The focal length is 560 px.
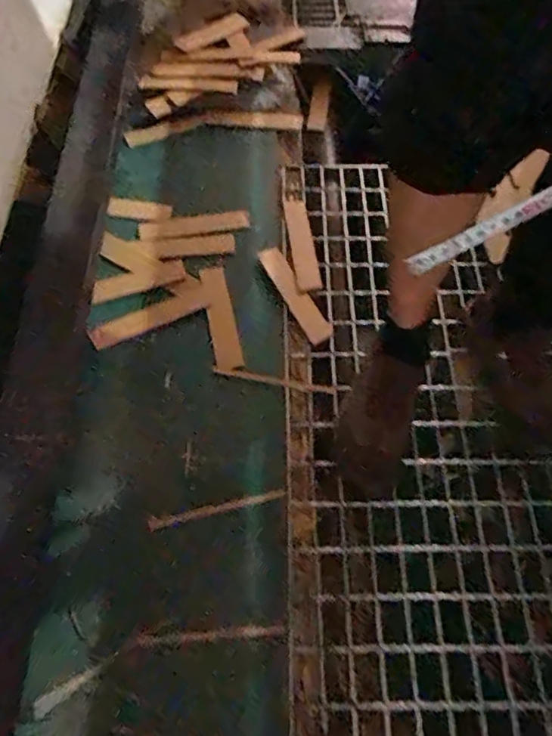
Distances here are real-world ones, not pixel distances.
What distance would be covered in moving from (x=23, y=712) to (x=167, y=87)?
1040mm

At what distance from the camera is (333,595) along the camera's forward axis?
683 mm

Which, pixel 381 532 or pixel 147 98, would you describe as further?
pixel 147 98

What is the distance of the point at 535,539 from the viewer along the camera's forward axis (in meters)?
0.707

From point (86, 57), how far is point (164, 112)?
182mm

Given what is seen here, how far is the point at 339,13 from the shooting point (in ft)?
4.016

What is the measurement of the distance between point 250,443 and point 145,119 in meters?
0.698

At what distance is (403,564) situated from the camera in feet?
2.286

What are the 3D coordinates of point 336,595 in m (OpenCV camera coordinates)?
(0.075, 0.280, 0.683)

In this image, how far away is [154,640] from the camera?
0.662m

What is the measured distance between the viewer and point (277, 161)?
3.404 ft

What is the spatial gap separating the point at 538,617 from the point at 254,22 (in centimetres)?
121.0

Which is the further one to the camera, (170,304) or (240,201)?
(240,201)

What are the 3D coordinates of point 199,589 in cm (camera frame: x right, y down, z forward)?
(-9.5, 27.5, 69.0)

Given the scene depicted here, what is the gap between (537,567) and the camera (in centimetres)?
69.8

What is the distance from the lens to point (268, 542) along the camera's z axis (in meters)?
0.715

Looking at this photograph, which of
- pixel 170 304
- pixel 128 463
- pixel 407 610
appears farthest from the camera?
pixel 170 304

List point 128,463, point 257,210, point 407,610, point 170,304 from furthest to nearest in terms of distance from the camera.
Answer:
1. point 257,210
2. point 170,304
3. point 128,463
4. point 407,610

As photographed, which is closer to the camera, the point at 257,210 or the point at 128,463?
the point at 128,463

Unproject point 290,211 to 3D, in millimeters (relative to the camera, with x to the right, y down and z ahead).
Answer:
(26, -273, 971)

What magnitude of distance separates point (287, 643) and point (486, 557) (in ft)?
0.891

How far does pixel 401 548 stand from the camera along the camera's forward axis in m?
0.705

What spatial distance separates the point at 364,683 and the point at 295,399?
1.194ft
